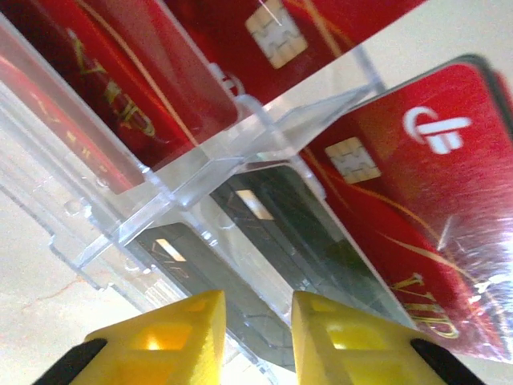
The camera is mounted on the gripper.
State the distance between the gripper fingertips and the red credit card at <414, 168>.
2.3in.

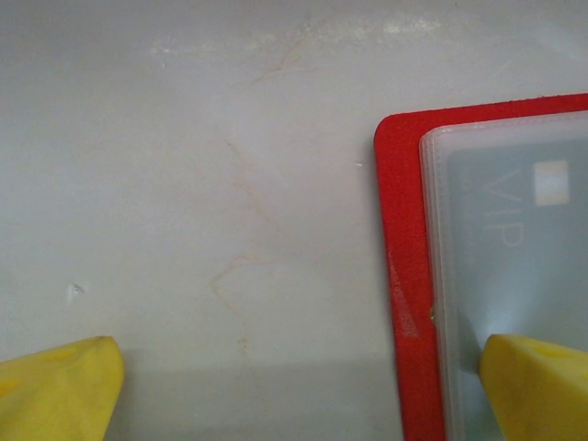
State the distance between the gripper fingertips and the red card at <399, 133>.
2.5in.

